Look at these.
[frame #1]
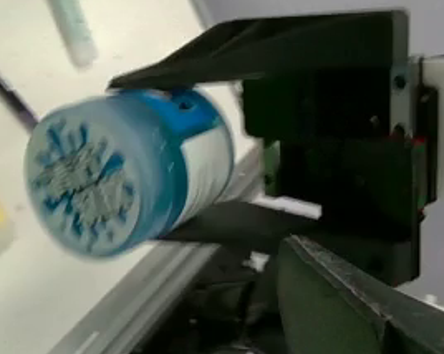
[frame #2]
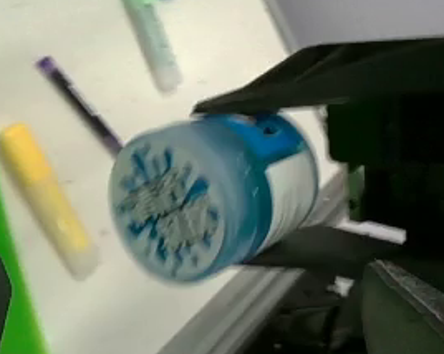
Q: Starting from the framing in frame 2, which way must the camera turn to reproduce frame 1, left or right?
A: right
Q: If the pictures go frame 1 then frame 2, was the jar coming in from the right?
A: no
